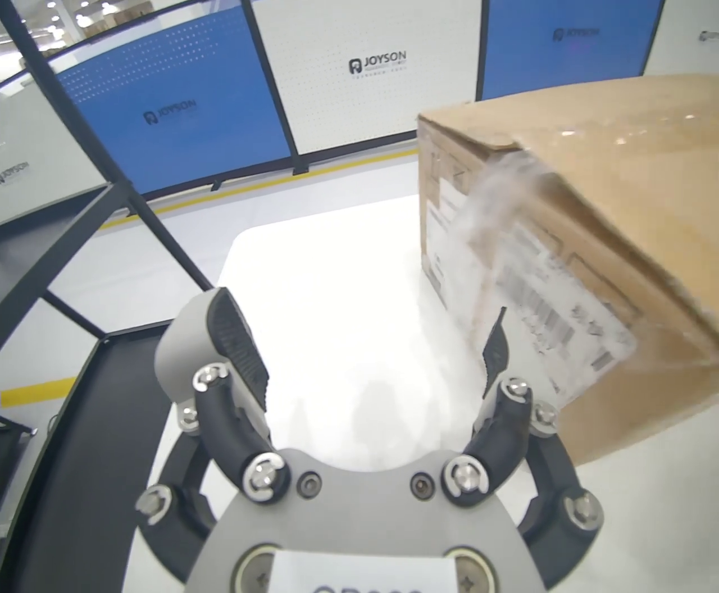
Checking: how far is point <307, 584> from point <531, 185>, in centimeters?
15.1 centimeters.
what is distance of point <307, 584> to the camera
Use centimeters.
4.4 centimeters.
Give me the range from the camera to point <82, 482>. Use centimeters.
43.4 centimeters.
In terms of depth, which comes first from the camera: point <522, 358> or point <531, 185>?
Point <522, 358>.
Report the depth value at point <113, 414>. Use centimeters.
52.6 centimeters.
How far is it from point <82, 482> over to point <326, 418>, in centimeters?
57.4 centimeters.
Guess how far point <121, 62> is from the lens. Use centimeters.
153.8 centimeters.
